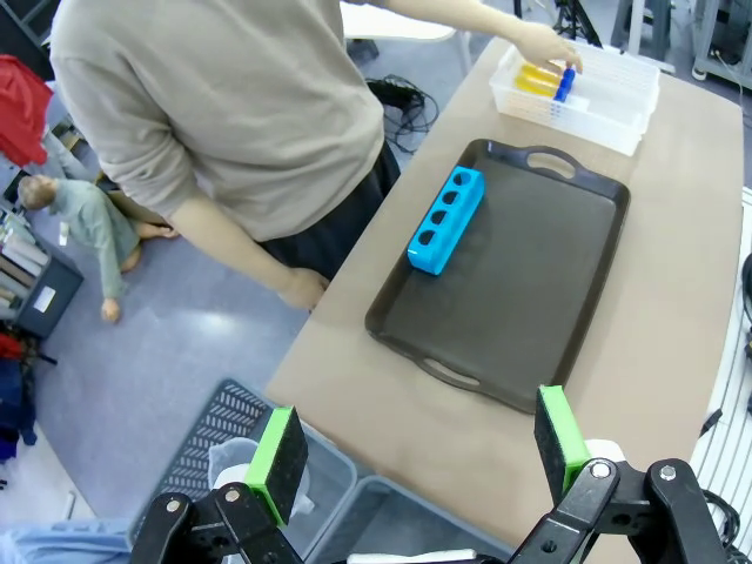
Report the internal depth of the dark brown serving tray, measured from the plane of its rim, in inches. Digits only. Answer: 1.0
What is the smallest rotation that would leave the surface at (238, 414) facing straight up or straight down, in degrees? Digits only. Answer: 88
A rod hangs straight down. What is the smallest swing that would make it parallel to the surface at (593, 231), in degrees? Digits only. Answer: 89
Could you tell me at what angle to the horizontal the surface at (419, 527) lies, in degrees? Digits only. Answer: 2
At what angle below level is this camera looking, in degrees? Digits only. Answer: 60
